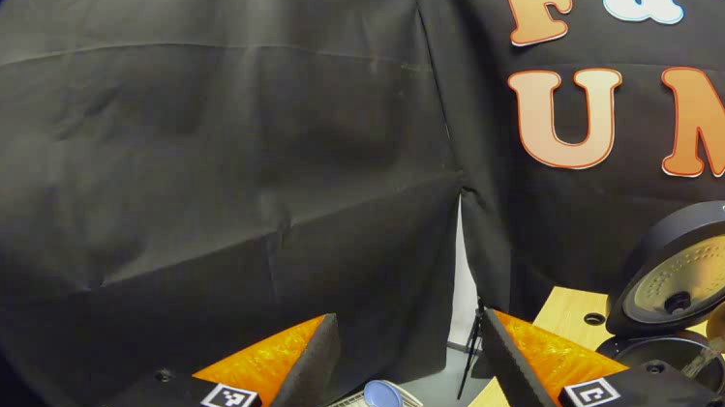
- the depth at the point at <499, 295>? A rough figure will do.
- 106 cm
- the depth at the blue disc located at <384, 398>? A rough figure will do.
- 102 cm
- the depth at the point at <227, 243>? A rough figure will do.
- 49 cm
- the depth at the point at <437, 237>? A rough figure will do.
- 96 cm
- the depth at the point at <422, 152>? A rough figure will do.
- 90 cm
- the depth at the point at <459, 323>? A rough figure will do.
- 124 cm
